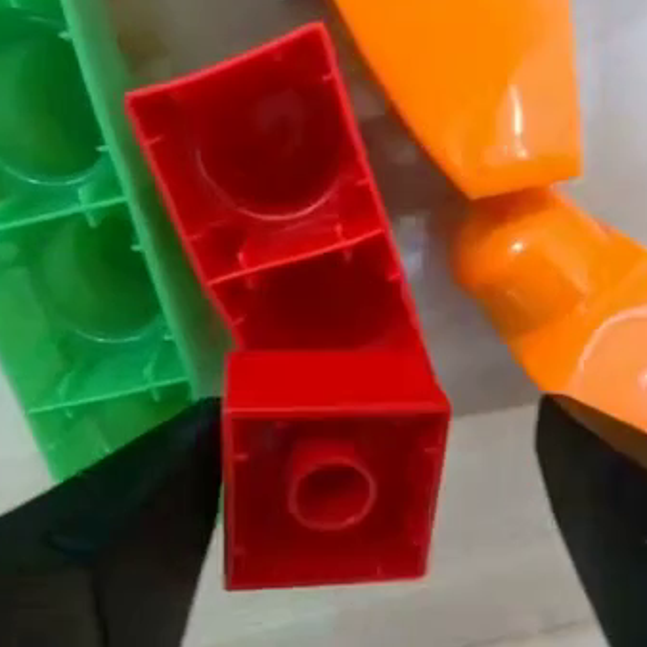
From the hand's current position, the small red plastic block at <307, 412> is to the left.
